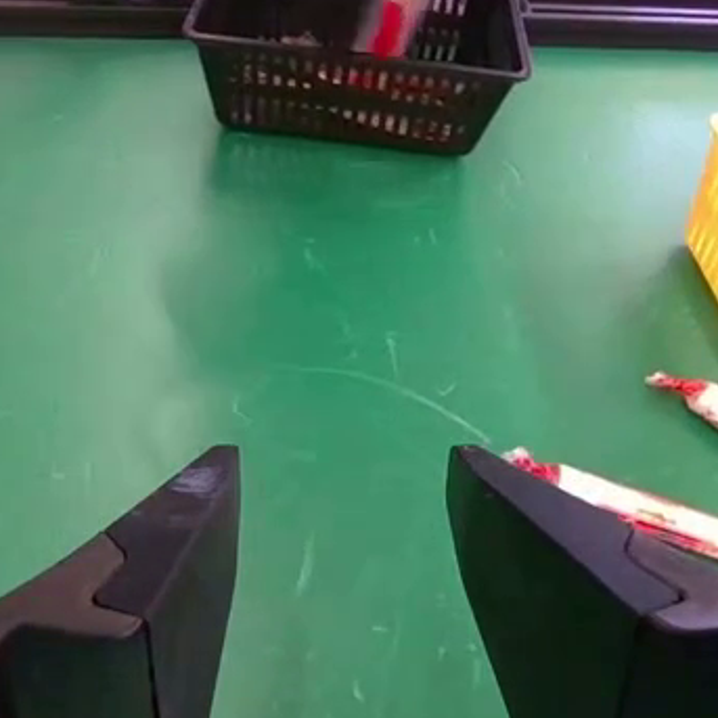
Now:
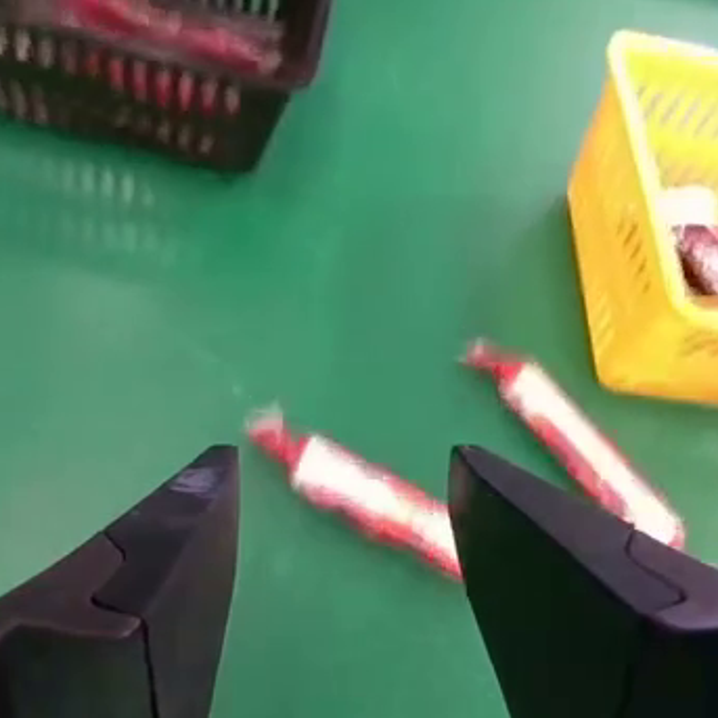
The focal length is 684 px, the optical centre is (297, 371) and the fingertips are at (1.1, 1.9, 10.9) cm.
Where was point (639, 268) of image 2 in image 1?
out of view
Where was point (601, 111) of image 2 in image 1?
[713, 170]
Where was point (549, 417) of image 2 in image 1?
out of view
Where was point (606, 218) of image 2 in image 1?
out of view
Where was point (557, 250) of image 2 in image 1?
[692, 289]
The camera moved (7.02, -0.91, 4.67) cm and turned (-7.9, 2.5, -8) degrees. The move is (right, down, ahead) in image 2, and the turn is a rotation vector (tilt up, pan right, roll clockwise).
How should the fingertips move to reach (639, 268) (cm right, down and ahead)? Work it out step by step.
Match in image 1: out of view, so can't triangulate
Depth by eye ~ 19.6 cm
Right of the camera = (x - centre x) * depth / focal length = (639 - 297) * 19.6 / 684 = 9.8 cm
Down from the camera = (y - centre y) * depth / focal length = (268 - 371) * 19.6 / 684 = -3.0 cm
Offset = (right, down, depth) - fingertips = (9.8, -3.0, 19.6) - (1.1, 1.9, 10.9) = (8.7, -4.9, 8.7) cm
Between the fingers? no
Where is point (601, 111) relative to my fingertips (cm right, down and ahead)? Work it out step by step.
Match in image 1: (713, 170)
Lens distortion: small
Corrected for the turn = (713, 170) rotated by (7.9, -2.5, 8) degrees = (721, 130)
Parallax in x = 721 - 601 = 120 px
Pixels from centre = 721 - 297 = 424 px
Depth = (focal length * move right - pixels from centre * move ahead) / parallax = (684 * 7.02 - 424 * 4.67) / 120 = (4801.68 - 1980.08) / 120 = 2821.6 / 120 = 23.5 cm
Right of the camera ~ 10.6 cm
Down from the camera ~ -9.0 cm
Offset = (right, down, depth) - fingertips = (10.6, -9.0, 23.5) - (1.1, 1.9, 10.9) = (9.5, -10.9, 12.6) cm
Between the fingers? no
